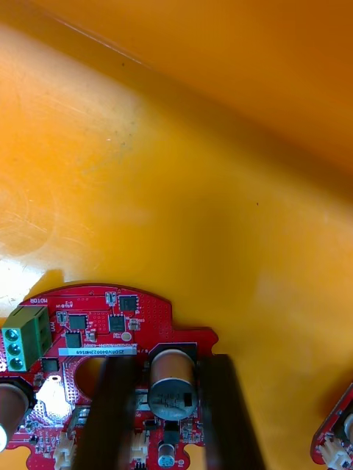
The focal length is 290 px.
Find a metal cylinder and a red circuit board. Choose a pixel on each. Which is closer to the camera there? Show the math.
Metal cylinder: pixel (172, 387), depth ≈ 8.8 cm
Red circuit board: pixel (56, 399), depth ≈ 10.8 cm
Depths: 8.8 < 10.8
Answer: metal cylinder
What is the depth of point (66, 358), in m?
0.105
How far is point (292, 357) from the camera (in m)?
0.112
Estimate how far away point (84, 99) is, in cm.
8.0
